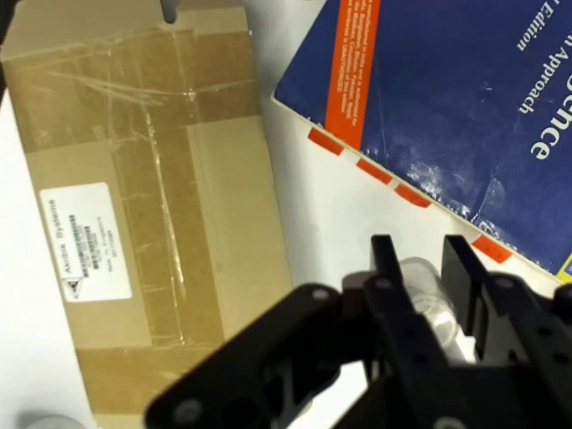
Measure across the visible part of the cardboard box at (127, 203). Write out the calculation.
True size: about 15.0 cm
Endpoints: (44, 221), (271, 173)
Apparent size = sqrt((271 - 44)^2 + (221 - 173)^2) = 232 px
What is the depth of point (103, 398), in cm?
29.7
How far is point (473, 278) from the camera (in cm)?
13.4
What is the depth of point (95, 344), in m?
0.291
